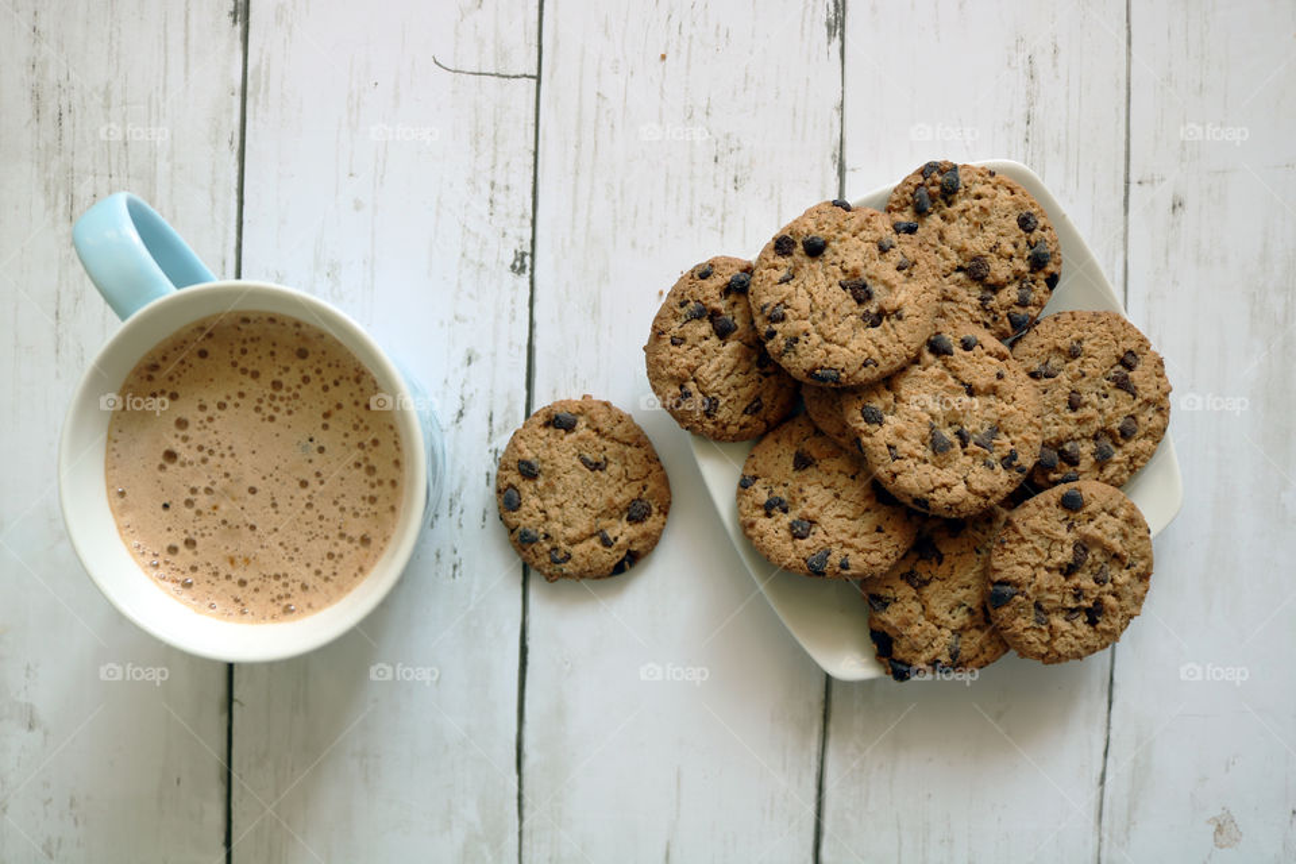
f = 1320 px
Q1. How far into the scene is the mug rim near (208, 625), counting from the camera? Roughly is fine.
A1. 34 centimetres

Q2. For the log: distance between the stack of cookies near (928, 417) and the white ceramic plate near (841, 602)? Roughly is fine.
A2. 6 centimetres

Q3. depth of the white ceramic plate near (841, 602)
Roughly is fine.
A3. 38 centimetres

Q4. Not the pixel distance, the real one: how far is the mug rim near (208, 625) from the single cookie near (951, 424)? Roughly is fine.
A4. 20 centimetres

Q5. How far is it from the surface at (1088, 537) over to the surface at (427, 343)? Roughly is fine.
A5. 20 centimetres

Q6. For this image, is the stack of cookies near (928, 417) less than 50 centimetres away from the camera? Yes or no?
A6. yes

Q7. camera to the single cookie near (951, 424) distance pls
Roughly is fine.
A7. 36 centimetres

